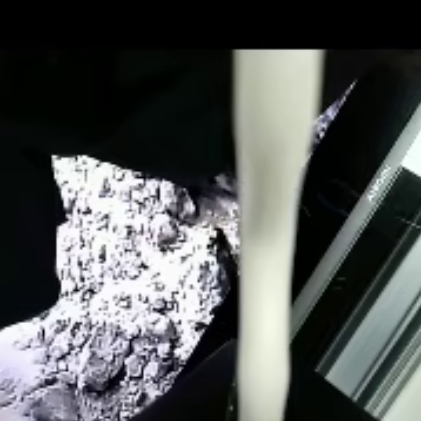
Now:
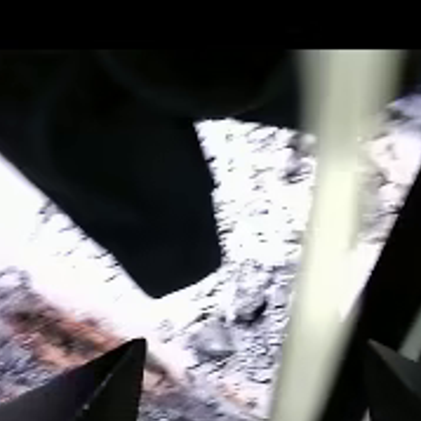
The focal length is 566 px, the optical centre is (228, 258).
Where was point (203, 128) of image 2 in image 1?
[55, 164]
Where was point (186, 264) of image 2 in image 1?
[25, 300]
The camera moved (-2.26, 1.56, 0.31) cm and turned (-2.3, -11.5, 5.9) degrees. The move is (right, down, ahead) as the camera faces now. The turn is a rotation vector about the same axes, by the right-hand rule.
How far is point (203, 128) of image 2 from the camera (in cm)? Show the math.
In image 1: (55, 164)
Lens distortion: small
Corrected for the turn = (55, 164) rotated by (2.3, 11.5, -5.9) degrees = (163, 157)
Parallax in x = 163 - 203 = -40 px
Pixels from centre = 163 - 228 = -65 px
Depth = (focal length × move right - pixels from centre × move ahead) / parallax = (566 × (-2.26) - (-65) × 0.31) / (-40) = (-1279.16 - (-20.15)) / (-40) = -1259.01 / (-40) = 31.5 cm
